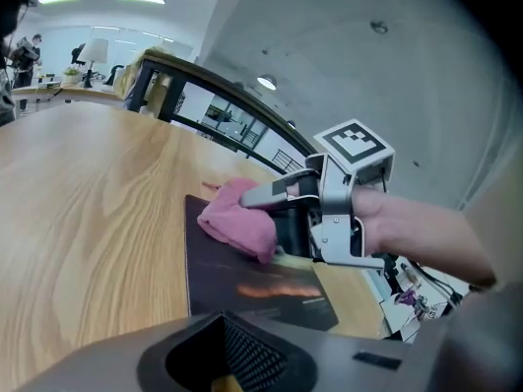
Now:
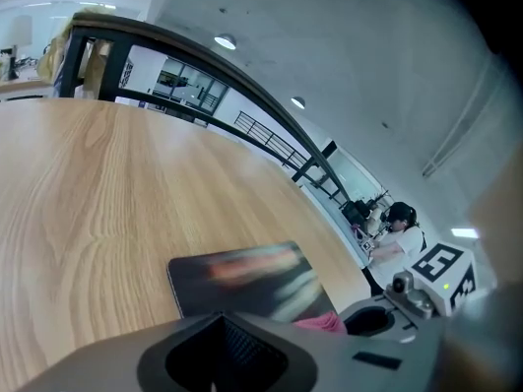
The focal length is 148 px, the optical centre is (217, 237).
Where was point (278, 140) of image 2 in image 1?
hidden
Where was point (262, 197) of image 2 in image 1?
hidden
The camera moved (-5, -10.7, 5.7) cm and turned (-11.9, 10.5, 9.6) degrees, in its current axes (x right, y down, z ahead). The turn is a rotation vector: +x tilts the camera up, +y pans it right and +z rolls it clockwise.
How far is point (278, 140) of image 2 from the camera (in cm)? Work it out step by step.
In image 1: hidden, so can't triangulate
Estimated depth ≈ 505.9 cm
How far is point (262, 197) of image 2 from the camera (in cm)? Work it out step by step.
In image 1: hidden, so can't triangulate
Estimated depth ≈ 30.2 cm
